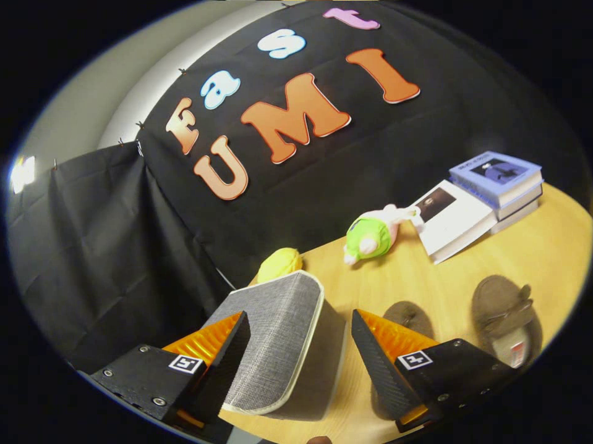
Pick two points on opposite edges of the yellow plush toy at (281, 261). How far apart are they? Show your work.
True span ≈ 13.9 cm
Edges: (259, 270), (300, 255)
Span in pixels = √((300 − 259)² + (270 − 255)²) = 44 px
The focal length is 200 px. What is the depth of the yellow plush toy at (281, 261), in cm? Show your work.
Depth = focal length × true span / span in pixels = 200 × 13.9 / 44 = 63.2 cm
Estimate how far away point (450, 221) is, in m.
0.34
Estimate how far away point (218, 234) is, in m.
1.05
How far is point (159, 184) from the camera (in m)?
1.00
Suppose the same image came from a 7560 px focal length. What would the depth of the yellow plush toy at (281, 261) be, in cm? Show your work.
Depth = focal length × true span / span in pixels = 7560 × 13.9 / 44 = 2388.3 cm
